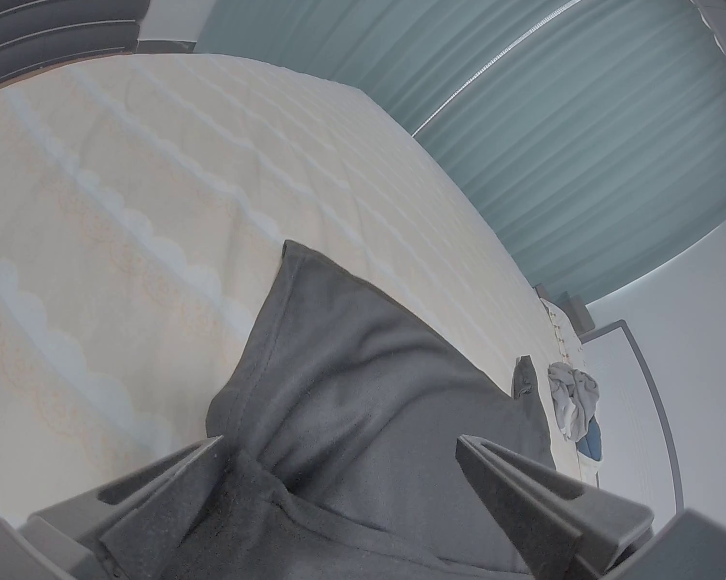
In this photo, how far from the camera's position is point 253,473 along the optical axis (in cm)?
8.5

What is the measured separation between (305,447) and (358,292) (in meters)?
0.122

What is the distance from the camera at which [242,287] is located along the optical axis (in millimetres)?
144

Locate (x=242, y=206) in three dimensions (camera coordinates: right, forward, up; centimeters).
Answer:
(-9.1, 17.8, 6.7)

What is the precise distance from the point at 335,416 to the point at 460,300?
0.299m

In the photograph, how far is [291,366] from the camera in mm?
130

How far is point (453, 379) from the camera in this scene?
0.747ft

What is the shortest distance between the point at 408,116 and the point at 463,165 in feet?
1.341

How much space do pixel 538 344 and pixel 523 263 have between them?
1121 millimetres

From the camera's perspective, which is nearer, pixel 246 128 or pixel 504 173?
pixel 246 128

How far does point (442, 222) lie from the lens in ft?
1.758

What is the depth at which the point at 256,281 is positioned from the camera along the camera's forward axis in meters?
0.153

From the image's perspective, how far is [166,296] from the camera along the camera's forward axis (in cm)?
10.8

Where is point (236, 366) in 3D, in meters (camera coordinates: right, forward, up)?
(-0.066, 0.117, -0.039)

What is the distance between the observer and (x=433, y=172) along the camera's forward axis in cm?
84.3

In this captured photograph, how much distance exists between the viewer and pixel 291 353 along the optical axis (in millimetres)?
136

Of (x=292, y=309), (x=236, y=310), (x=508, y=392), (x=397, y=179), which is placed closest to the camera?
(x=236, y=310)

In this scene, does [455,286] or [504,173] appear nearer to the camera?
[455,286]

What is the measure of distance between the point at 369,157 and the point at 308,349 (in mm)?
414

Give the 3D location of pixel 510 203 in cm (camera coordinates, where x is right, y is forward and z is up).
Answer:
(90.2, 140.1, 53.9)

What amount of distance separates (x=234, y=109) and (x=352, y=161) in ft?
0.611

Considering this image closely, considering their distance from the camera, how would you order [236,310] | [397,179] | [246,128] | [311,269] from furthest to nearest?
[397,179], [246,128], [311,269], [236,310]

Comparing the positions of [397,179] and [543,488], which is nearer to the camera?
[543,488]
